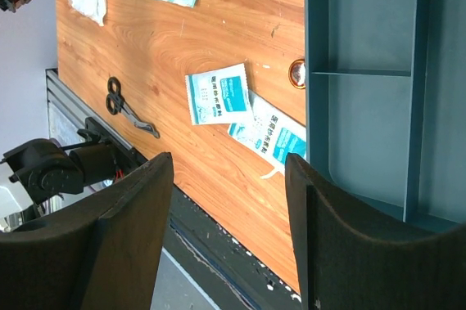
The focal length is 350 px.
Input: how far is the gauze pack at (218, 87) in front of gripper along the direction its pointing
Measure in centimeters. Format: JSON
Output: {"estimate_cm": 18.4}
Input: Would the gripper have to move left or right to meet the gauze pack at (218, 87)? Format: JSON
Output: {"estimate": "left"}
